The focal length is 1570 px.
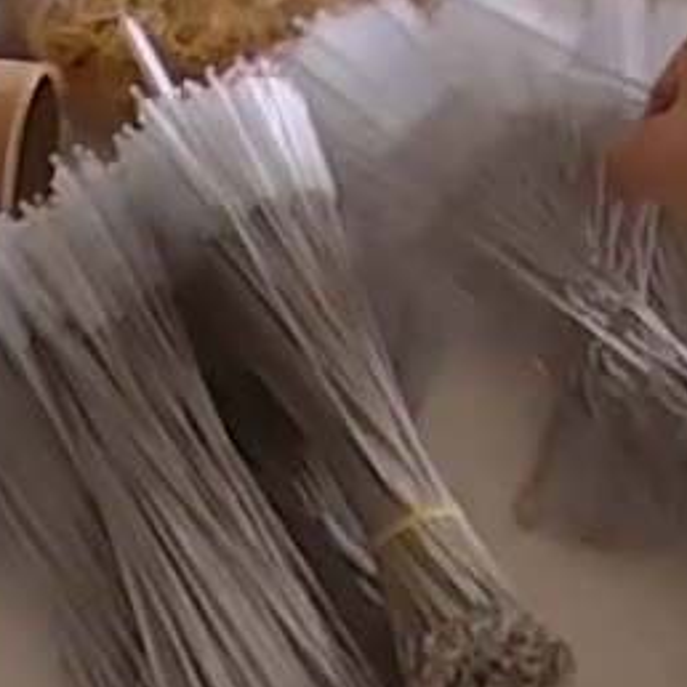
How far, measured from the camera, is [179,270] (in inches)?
20.00

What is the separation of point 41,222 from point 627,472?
20.6cm

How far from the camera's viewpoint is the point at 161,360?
484 millimetres

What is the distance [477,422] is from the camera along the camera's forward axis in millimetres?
545

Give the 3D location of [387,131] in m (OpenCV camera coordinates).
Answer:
(0.015, -0.072, 0.535)

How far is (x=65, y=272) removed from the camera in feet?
1.607

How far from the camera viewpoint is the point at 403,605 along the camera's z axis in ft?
1.512

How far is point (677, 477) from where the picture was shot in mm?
519

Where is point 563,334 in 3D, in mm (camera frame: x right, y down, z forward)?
(74, -4, 546)

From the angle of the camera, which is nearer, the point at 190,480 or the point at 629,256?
the point at 190,480

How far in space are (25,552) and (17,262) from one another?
90 millimetres

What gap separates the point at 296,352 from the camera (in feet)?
1.589

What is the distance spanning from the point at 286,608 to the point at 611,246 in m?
0.179

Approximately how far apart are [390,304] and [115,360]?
131mm

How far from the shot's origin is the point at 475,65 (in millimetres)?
560

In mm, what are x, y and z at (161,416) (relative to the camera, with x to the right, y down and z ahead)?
(-56, 22, 478)

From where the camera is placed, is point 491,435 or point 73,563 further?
point 491,435

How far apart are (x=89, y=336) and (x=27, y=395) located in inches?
1.05

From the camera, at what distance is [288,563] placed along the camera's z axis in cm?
46.7

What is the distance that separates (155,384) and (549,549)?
14.3 centimetres
